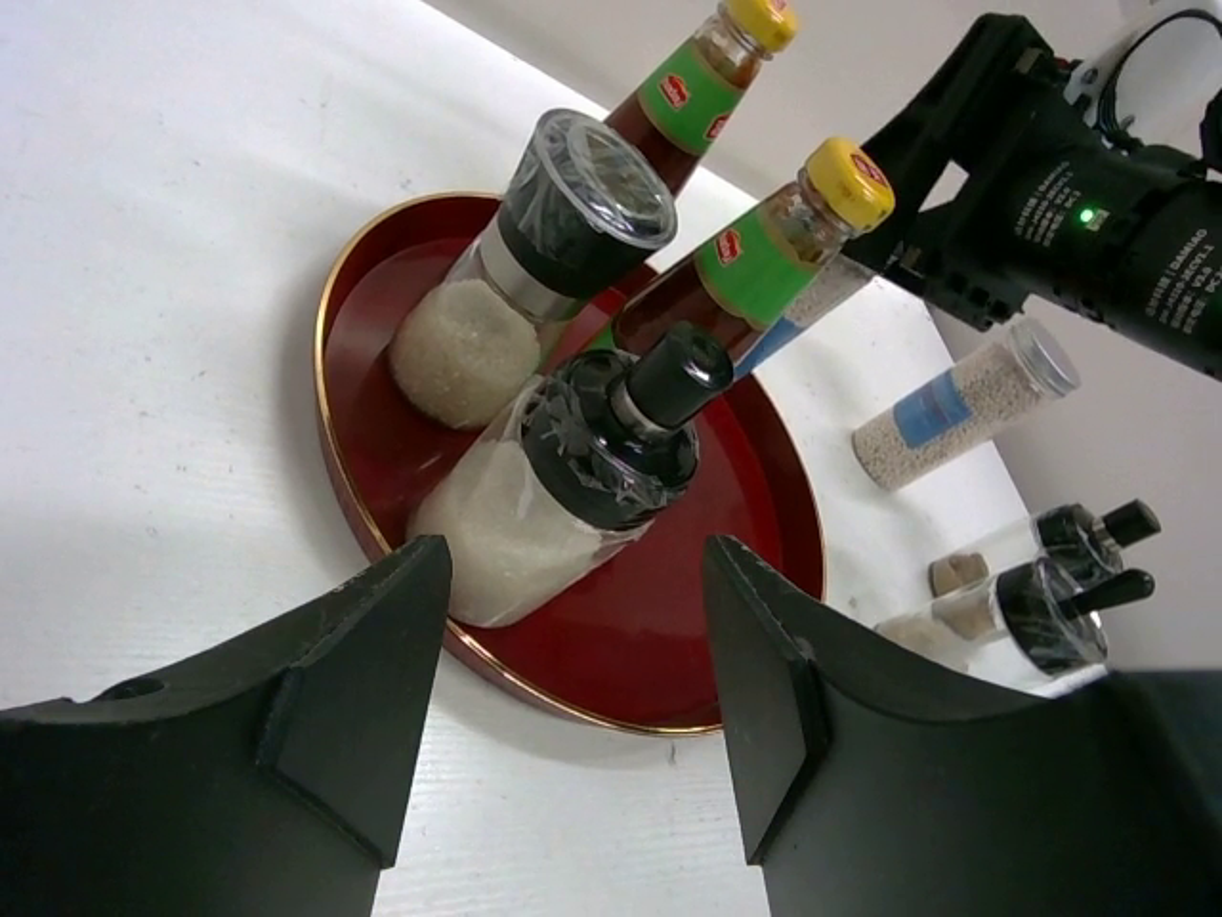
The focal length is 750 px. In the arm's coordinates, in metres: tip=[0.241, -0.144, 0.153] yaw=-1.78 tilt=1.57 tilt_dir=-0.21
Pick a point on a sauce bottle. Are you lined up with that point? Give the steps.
Sauce bottle: at (732, 287)
Spot straight below the gripper: (315, 748)
Offset right in the image ≈ 0.068 m
Offset up in the image ≈ 0.140 m
Image right, in the arm's axes = (cos(yaw), sin(yaw)) = (cos(-1.78), sin(-1.78)) = (-0.208, -0.978)
Image up, in the arm's axes = (-sin(yaw), cos(yaw)) = (0.978, -0.208)
Move = offset right × image right + offset up × image up = 0.068 × (-0.208, -0.978) + 0.140 × (0.978, -0.208) = (0.123, -0.096) m
Target = tip + move = (0.241, -0.144) + (0.123, -0.096) = (0.364, -0.240) m
Distance to move = √(0.123² + (-0.096)²) = 0.156 m
Lined up (within 0.02 m)? 0.156 ≥ 0.02, so no
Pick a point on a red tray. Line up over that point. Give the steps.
Red tray: at (613, 654)
Spot straight below the gripper: (315, 748)
Offset right in the image ≈ 0.118 m
Offset up in the image ≈ 0.063 m
Image right, in the arm's axes = (cos(yaw), sin(yaw)) = (cos(-1.78), sin(-1.78)) = (-0.208, -0.978)
Image up, in the arm's axes = (-sin(yaw), cos(yaw)) = (0.978, -0.208)
Move = offset right × image right + offset up × image up = 0.118 × (-0.208, -0.978) + 0.063 × (0.978, -0.208) = (0.037, -0.129) m
Target = tip + move = (0.241, -0.144) + (0.037, -0.129) = (0.278, -0.273) m
Distance to move = √(0.037² + (-0.129)²) = 0.134 m
Already lined up (within 0.02 m)? 0.134 ≥ 0.02, so no
